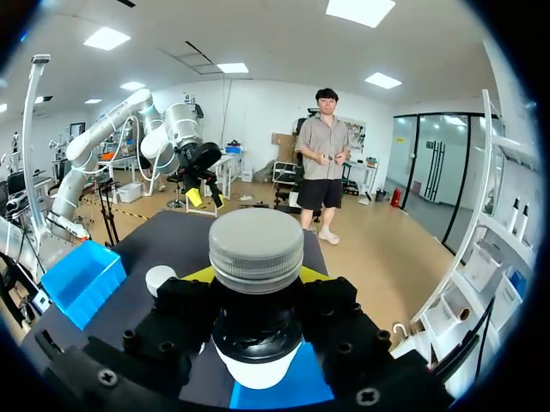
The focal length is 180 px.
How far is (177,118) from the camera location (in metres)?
0.47

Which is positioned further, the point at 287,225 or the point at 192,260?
the point at 192,260

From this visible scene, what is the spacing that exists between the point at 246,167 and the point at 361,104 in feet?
11.30

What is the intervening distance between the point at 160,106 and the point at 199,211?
379.8 centimetres

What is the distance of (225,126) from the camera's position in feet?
13.59

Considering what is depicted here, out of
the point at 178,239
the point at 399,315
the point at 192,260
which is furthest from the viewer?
the point at 399,315

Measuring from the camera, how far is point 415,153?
2964 mm

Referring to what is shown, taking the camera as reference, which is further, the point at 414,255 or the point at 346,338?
the point at 414,255

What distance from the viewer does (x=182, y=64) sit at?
261.8 cm

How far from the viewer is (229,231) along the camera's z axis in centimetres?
8.3

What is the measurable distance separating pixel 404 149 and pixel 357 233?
2988mm

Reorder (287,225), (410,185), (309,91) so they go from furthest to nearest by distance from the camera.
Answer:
(309,91) → (410,185) → (287,225)

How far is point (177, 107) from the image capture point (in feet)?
1.61

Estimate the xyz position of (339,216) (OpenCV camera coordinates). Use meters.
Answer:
(1.205, 0.258, 2.740)

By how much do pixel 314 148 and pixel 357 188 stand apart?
312.3cm

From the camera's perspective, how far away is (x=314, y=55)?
7.244 ft

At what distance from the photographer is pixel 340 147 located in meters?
1.54

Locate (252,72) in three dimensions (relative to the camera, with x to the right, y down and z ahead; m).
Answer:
(-0.278, -2.869, 3.322)

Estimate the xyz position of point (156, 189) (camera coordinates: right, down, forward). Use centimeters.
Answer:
(-205.5, -21.9, 303.5)

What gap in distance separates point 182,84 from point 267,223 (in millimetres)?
5376

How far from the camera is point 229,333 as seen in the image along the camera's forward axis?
79 millimetres

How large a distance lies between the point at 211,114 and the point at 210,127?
1.112 feet

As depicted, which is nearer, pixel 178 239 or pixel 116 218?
pixel 178 239
